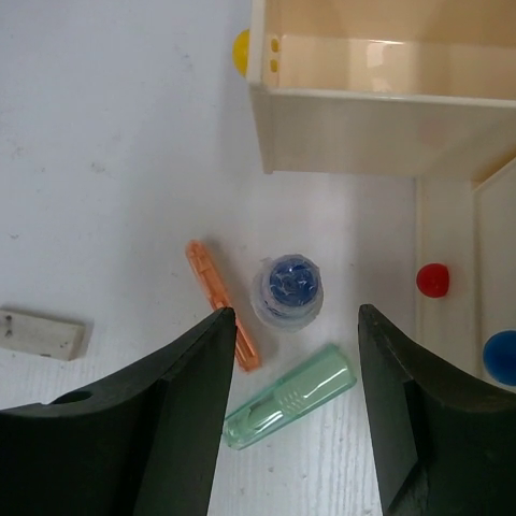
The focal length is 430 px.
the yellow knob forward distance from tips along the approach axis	8 centimeters
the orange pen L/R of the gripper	Left
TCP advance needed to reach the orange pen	8 centimeters
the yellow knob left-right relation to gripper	Left
